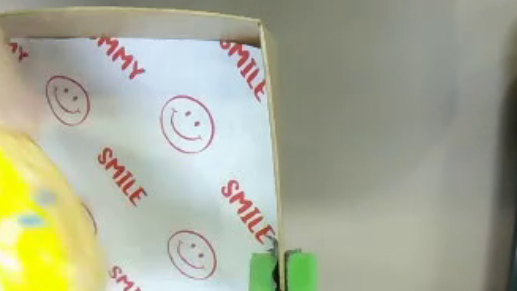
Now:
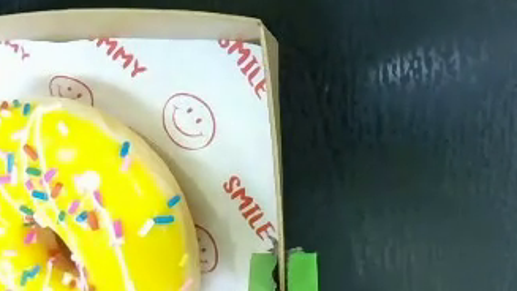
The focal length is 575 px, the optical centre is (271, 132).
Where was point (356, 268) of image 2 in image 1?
out of view
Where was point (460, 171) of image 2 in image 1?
out of view
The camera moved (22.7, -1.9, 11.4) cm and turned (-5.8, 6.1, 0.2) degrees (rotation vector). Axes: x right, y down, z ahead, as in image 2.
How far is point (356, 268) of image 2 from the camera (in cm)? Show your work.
Match in image 1: out of view, so can't triangulate
Depth by eye ≈ 21.1 cm
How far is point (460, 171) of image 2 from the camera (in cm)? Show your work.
Match in image 1: out of view, so can't triangulate
Depth by eye ≈ 19.6 cm
